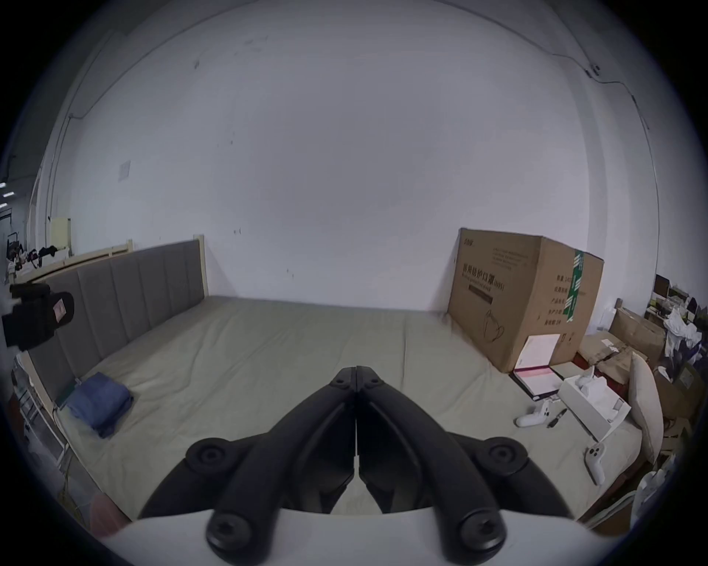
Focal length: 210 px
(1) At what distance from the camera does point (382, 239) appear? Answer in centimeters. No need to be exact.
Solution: about 107 cm
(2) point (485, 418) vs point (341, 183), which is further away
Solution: point (341, 183)
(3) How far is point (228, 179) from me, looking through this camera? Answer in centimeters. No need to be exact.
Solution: about 97 cm
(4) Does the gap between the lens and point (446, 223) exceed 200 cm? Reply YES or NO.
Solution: NO
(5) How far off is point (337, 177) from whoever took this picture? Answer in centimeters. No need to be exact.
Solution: about 98 cm
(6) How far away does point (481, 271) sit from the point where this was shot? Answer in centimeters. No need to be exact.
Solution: about 84 cm
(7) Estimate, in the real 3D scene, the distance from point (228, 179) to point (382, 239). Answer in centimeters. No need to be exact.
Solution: about 95 cm
